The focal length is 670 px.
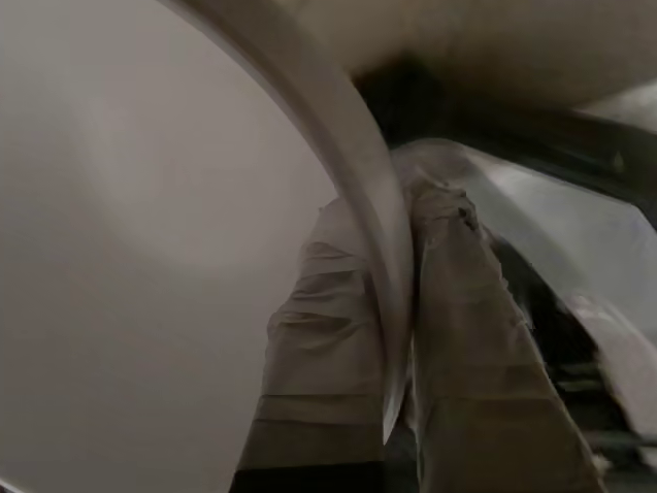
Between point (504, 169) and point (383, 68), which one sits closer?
point (504, 169)

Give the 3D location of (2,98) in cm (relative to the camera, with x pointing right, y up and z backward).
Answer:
(-6.4, 2.9, -13.0)

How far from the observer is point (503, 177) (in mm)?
462

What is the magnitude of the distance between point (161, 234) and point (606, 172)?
0.396 meters

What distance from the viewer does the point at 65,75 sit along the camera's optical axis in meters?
0.129

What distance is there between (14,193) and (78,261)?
2.0 centimetres

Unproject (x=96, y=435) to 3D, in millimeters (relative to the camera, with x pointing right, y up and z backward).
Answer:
(-50, -41, -144)

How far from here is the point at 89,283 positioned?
14.9 cm

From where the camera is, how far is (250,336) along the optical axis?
0.150 m

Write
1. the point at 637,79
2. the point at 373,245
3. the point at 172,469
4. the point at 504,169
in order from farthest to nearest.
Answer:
1. the point at 637,79
2. the point at 504,169
3. the point at 172,469
4. the point at 373,245

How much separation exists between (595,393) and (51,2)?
57.4 cm

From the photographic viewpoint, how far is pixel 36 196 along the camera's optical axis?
0.466 feet

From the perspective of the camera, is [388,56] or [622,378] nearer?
[622,378]

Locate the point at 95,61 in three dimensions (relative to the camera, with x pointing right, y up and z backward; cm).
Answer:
(-4.4, 3.5, -12.6)

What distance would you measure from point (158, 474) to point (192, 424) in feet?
0.040

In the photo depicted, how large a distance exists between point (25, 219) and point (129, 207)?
0.071 feet

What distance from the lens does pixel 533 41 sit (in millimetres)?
633

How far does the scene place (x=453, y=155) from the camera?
0.464m

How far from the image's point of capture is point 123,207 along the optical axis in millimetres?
148

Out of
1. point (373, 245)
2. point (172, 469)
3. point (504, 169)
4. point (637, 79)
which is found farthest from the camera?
point (637, 79)

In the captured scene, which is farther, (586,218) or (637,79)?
(637,79)

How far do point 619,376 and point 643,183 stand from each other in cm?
16.7

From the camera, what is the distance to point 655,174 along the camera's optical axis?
481 millimetres
